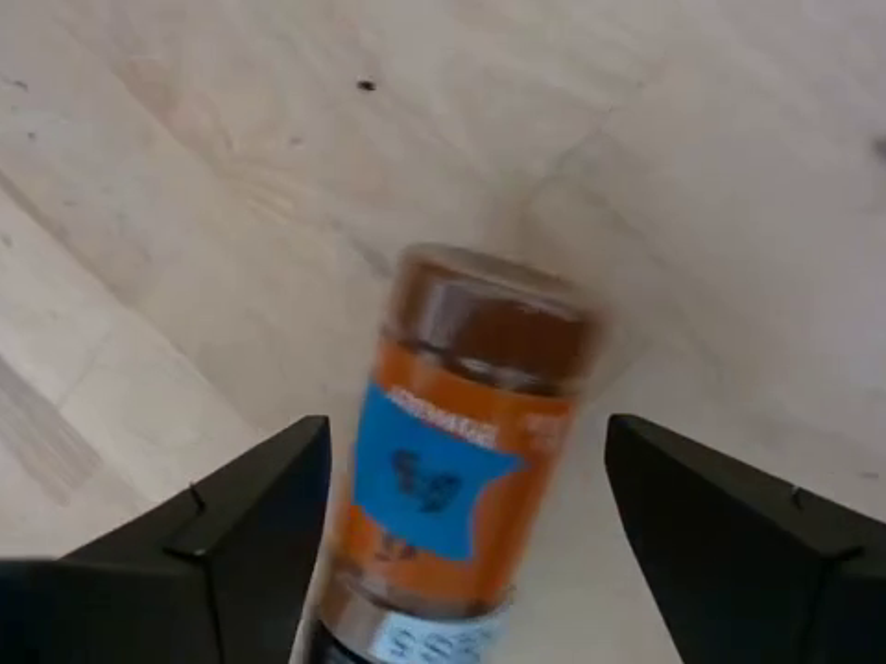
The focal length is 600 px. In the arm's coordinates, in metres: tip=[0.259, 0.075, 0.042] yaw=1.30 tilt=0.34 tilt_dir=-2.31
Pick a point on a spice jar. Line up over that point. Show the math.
Spice jar: at (458, 460)
Spot straight below the gripper: (467, 435)
Offset right in the image ≈ -0.001 m
Offset up in the image ≈ -0.003 m
Image right, in the arm's axes = (cos(yaw), sin(yaw)) = (cos(1.30), sin(1.30)) = (0.267, 0.964)
Image up, in the arm's axes = (-sin(yaw), cos(yaw)) = (-0.964, 0.267)
Move = offset right * image right + offset up * image up = -0.001 * (0.267, 0.964) + (-0.003) * (-0.964, 0.267) = (0.003, -0.002) m
New position = tip + move = (0.259, 0.075) + (0.003, -0.002) = (0.262, 0.073) m
Distance to move = sqrt(0.003^2 + (-0.002)^2) = 0.004 m
Lined up to begin with (within 0.02 m)? 0.004 < 0.02, so yes
